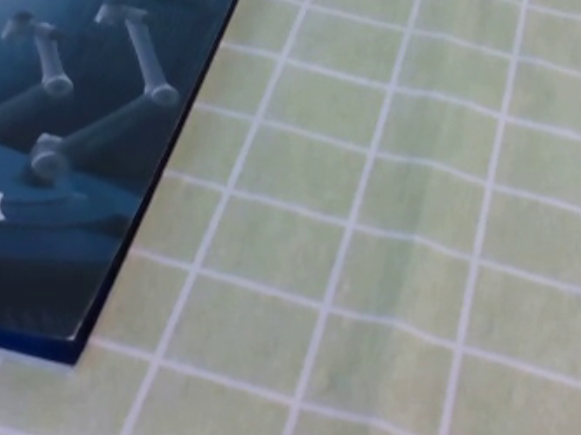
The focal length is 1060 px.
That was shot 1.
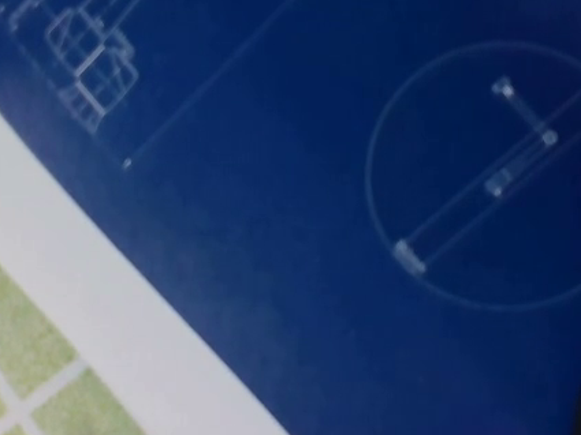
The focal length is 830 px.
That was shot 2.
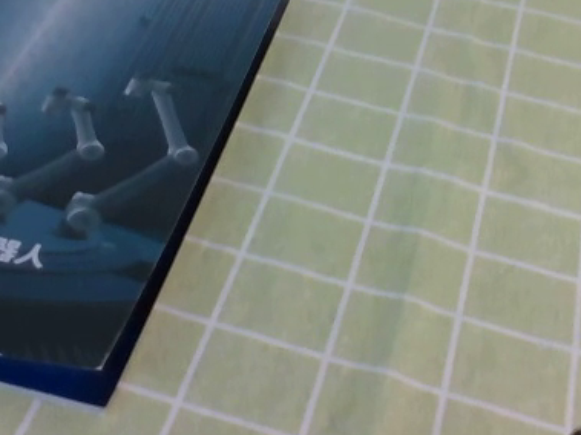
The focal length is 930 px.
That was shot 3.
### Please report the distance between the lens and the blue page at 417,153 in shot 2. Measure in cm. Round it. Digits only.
12

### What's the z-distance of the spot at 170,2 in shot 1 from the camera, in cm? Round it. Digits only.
45

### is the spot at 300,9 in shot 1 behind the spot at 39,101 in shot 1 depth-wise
Yep

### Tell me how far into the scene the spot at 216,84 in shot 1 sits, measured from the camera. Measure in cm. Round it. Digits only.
43

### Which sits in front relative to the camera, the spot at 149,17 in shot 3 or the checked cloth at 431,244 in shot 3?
checked cloth at 431,244 in shot 3

